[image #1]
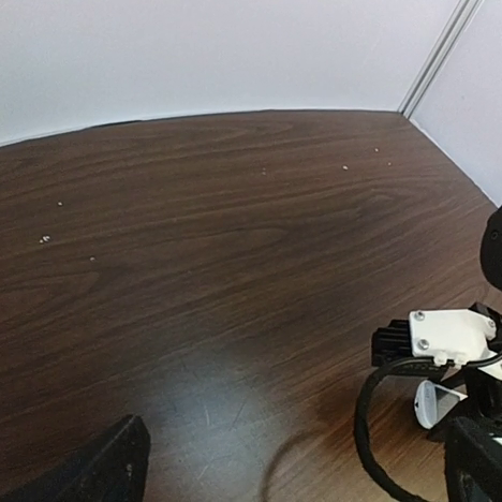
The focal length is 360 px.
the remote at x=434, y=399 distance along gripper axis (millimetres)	148
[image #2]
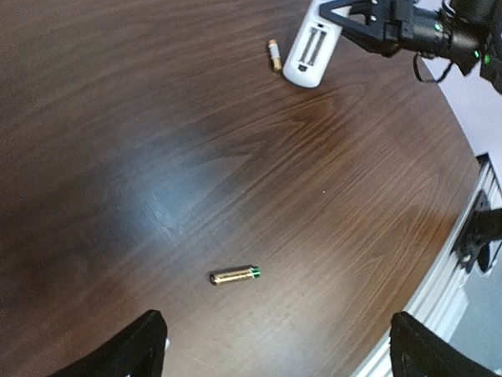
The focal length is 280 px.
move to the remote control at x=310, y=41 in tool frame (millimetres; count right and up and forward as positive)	(38, 115, 273)
